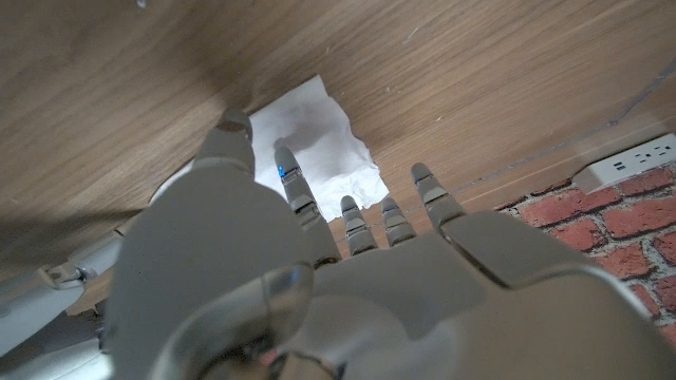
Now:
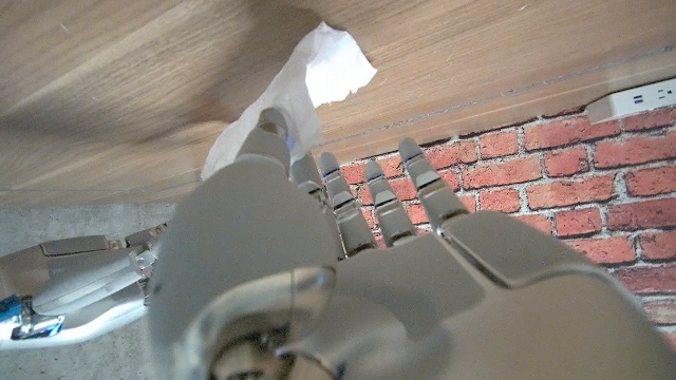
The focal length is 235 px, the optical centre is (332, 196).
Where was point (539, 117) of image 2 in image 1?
[528, 196]
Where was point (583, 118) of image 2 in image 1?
[574, 190]
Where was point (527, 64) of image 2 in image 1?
[480, 156]
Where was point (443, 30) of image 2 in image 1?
[374, 144]
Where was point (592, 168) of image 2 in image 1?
[609, 239]
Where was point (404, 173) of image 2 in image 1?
hidden
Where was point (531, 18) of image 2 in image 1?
[455, 123]
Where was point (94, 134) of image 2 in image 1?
hidden
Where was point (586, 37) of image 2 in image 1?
[522, 128]
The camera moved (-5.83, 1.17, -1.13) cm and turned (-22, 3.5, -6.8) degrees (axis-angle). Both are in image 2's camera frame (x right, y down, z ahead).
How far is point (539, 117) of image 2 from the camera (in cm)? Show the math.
In image 1: (528, 196)
Lens distortion: small, but non-square pixels can throw off triangulation
Depth by eye ≈ 59.5 cm
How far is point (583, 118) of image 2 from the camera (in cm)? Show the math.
In image 1: (574, 190)
Lens distortion: small, but non-square pixels can throw off triangulation
Depth by eye ≈ 56.8 cm
